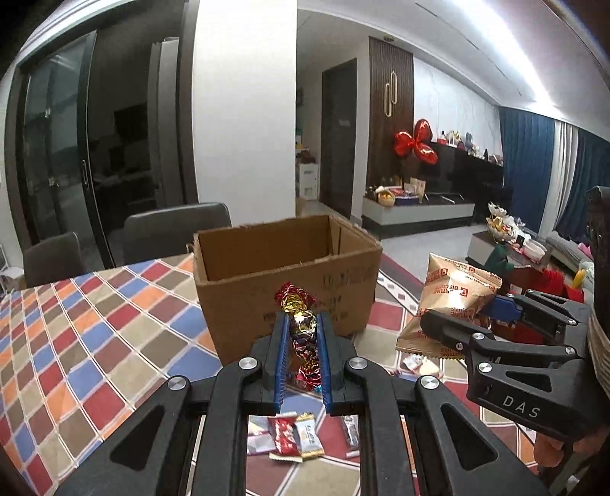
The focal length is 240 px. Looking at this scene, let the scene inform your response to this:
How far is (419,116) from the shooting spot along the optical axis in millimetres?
2199

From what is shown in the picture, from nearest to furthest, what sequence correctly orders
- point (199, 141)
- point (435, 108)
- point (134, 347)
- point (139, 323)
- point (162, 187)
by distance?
point (134, 347), point (139, 323), point (199, 141), point (162, 187), point (435, 108)

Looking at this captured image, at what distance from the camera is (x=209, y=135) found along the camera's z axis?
1072mm

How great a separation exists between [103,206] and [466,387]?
3.853m

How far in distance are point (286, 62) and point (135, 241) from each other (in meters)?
1.222

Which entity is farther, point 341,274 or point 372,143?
point 372,143

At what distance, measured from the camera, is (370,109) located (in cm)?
202.2

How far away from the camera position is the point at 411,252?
2.140 meters

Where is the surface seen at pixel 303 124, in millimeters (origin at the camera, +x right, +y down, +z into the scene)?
(26, -2319, 3573)

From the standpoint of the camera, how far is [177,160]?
114.3cm

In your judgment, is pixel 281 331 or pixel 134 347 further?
pixel 134 347

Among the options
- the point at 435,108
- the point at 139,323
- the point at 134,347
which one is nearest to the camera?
the point at 134,347

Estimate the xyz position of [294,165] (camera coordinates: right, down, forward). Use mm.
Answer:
(-48, -566, 1337)

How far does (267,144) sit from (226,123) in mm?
270

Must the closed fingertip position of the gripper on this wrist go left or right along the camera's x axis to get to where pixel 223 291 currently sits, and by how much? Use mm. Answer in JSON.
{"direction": "left", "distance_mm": 80}

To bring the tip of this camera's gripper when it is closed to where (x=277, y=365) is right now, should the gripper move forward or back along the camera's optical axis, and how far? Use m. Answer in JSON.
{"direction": "back", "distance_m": 0.054}

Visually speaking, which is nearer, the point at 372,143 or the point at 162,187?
the point at 162,187

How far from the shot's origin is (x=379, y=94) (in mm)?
1924

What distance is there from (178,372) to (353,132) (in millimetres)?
2914

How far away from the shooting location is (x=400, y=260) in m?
2.013

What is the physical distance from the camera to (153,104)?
1012 millimetres

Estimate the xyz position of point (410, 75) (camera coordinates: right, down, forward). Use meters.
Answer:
(1.269, -2.146, 1.886)

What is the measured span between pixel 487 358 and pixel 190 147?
1366mm

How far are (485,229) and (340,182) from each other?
2.446 metres

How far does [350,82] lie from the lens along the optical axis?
2218mm

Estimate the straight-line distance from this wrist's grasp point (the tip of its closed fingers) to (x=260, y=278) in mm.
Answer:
116

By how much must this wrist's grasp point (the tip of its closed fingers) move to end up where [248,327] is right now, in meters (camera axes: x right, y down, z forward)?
(-0.063, 0.044, 0.132)
